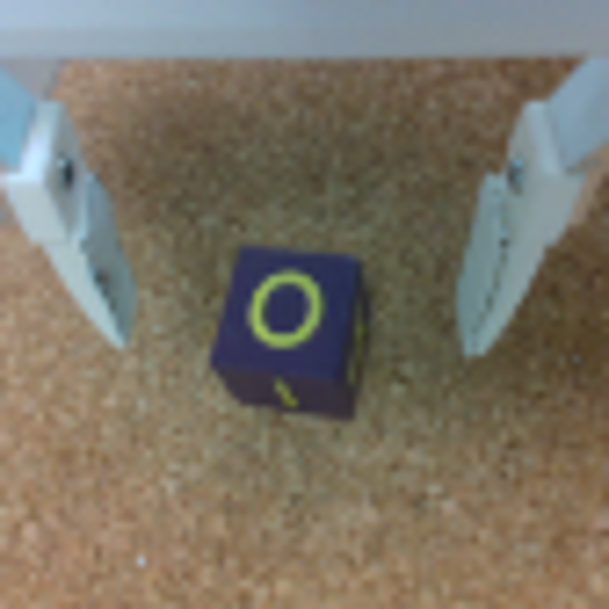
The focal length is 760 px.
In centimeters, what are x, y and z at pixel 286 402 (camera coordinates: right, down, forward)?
(-0.7, 2.7, 21.3)

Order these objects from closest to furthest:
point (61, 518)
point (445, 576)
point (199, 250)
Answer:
point (445, 576) → point (61, 518) → point (199, 250)

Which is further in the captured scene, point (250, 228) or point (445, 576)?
point (250, 228)

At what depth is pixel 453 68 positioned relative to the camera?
26.9 centimetres

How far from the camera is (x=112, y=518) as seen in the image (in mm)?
219

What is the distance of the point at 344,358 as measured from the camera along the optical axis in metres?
0.194

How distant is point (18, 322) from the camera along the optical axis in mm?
254

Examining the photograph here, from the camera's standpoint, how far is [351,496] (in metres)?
0.209

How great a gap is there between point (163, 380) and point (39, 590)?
6.7 cm

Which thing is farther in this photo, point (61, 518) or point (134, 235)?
point (134, 235)

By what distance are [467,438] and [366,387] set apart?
1.26 inches

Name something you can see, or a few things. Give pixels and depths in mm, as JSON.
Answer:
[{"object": "dark cube", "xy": [293, 337], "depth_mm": 196}]

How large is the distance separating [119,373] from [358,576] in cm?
9.6

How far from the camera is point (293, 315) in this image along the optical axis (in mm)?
199

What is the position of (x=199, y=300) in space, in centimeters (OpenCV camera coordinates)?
(-3.6, -0.2, 24.5)

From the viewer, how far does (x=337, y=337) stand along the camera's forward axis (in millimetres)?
195

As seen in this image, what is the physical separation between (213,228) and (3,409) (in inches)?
3.46

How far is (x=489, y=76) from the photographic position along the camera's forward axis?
265mm
